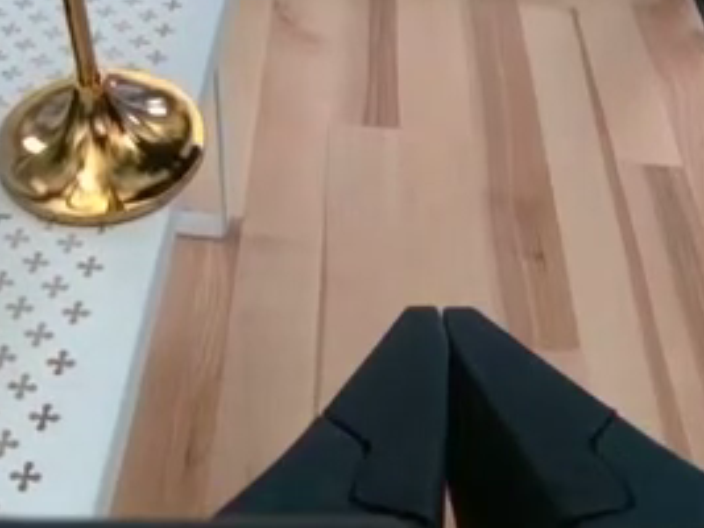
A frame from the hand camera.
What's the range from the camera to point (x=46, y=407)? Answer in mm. About 245 mm
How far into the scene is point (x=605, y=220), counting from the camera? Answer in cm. About 53.0 cm
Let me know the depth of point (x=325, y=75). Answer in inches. About 23.3 in
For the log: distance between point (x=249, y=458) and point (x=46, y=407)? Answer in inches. About 7.0 in
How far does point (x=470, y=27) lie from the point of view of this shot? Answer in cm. About 64.6 cm
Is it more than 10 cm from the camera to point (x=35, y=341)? Yes
